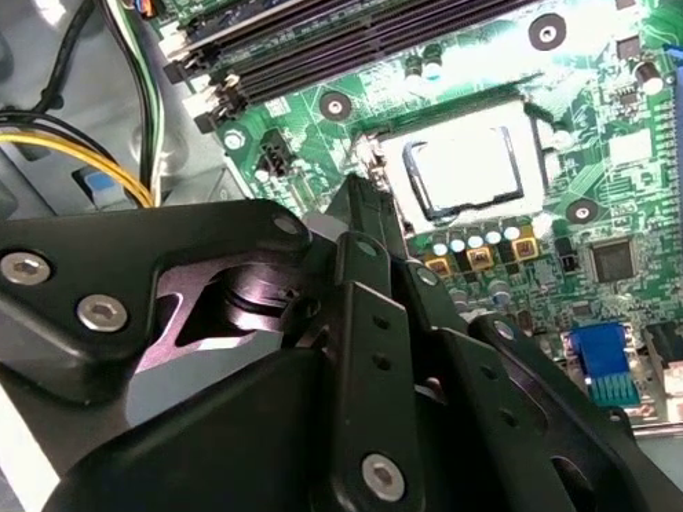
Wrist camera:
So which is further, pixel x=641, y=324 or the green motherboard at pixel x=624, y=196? The more distant is pixel x=641, y=324.
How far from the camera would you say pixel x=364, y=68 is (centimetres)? Roughly 19.0 centimetres.
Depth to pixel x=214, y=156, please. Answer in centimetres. The camera is 23.3 centimetres from pixel x=214, y=156.
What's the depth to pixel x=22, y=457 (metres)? Depth: 0.067 metres.
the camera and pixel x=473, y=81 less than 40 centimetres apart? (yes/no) yes
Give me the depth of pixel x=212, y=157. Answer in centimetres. Roughly 23.4 centimetres.
